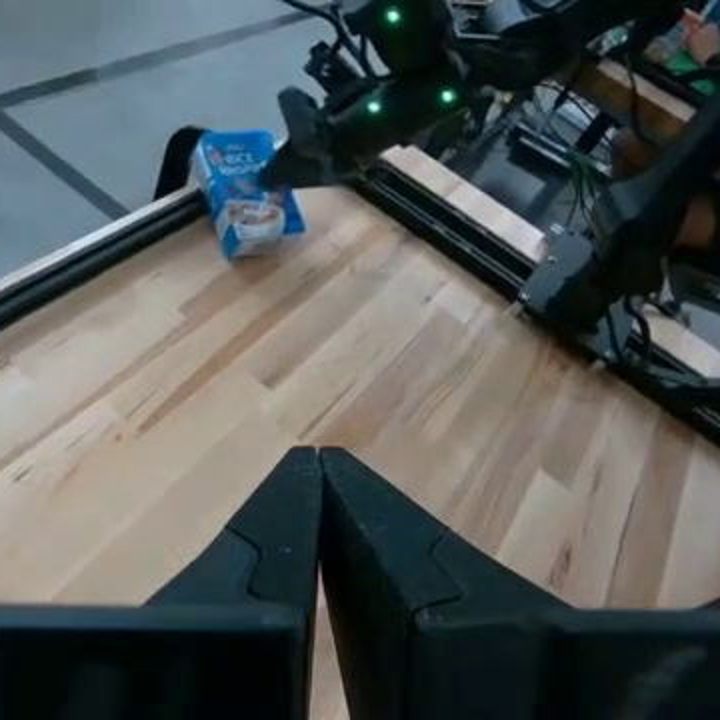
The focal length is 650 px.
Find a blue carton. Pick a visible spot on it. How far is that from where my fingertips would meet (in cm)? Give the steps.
Where the fingertips would meet: pixel (324, 479), depth ≈ 11.0 cm
Blue carton: pixel (257, 219), depth ≈ 62.3 cm
Ahead = object depth - fingertip depth = 62.3 - 11.0 = 51.3 cm
Right of the fingertips ≈ -1.7 cm
Down from the fingertips ≈ -16.0 cm
Distance = √(ahead² + right² + down²) = √(51.3² + (-1.7)² + (-16.0)²) = 53.8 cm
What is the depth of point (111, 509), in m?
0.449
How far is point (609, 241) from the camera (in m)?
0.637
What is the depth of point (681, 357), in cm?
76.3
